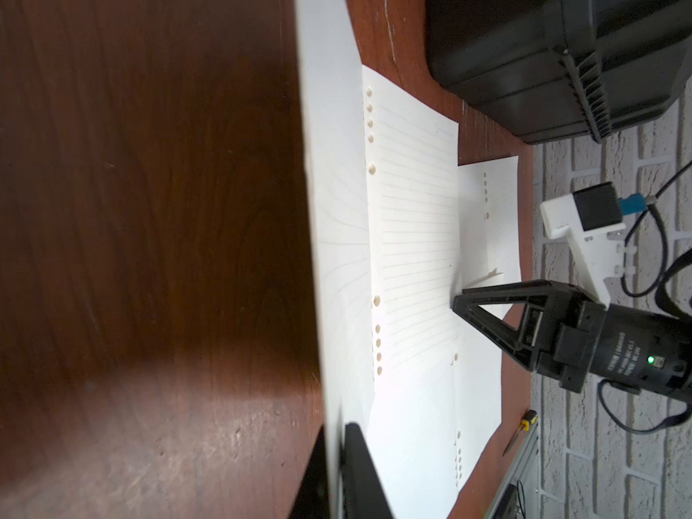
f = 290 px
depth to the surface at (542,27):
0.202 meters.
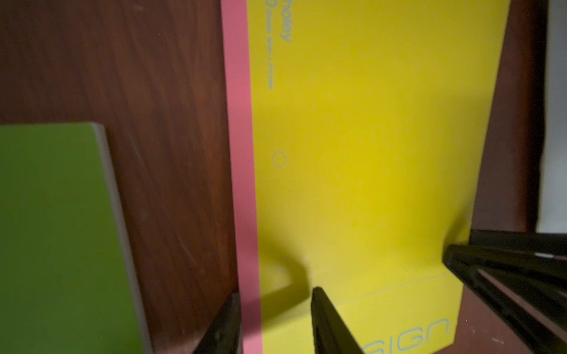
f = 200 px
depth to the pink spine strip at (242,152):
0.086 meters.
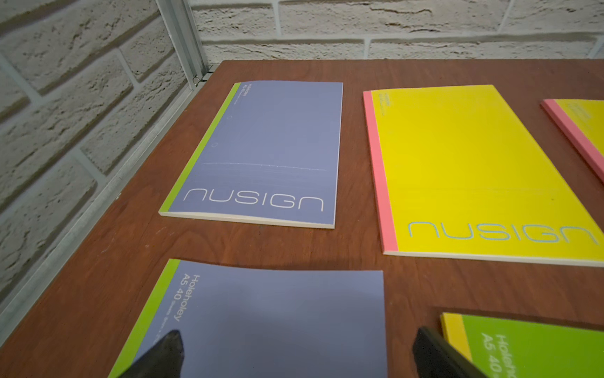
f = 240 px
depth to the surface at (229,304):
0.153 meters.
